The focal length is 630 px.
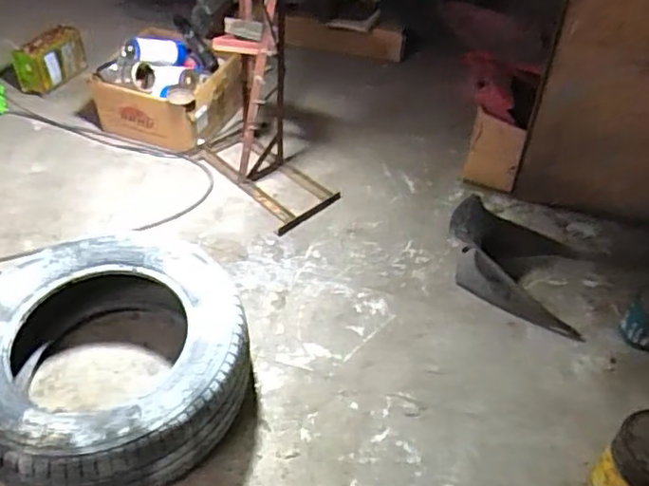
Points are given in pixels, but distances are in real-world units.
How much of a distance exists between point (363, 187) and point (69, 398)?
1.034m

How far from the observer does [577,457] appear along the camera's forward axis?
1.338 metres

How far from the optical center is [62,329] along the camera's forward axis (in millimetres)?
1480

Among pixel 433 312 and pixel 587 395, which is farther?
pixel 433 312

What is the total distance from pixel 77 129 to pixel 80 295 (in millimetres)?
879

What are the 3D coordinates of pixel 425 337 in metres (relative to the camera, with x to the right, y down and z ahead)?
(0.251, 0.234, 1.567)

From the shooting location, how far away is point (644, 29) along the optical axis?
130.6cm

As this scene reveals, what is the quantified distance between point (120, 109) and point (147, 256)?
31.17 inches

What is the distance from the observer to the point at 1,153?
209.8cm

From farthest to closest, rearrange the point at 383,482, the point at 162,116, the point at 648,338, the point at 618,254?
the point at 162,116 → the point at 618,254 → the point at 648,338 → the point at 383,482

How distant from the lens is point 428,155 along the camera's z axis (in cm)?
206.8

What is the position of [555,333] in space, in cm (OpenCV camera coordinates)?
(57.5, 22.5, 157.0)

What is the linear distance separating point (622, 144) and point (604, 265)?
465mm

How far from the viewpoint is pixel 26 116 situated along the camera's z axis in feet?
7.325

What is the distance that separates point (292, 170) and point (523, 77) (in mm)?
739

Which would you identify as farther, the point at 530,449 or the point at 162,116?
the point at 162,116

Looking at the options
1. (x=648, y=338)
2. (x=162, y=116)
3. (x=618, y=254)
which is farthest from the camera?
(x=162, y=116)

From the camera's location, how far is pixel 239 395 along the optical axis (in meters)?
1.375

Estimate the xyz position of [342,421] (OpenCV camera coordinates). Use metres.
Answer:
(0.040, 0.403, 1.423)

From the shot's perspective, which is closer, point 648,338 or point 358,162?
point 648,338

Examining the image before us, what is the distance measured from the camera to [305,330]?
1598mm

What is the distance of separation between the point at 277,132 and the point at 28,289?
1.004 meters

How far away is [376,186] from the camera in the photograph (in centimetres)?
201.2
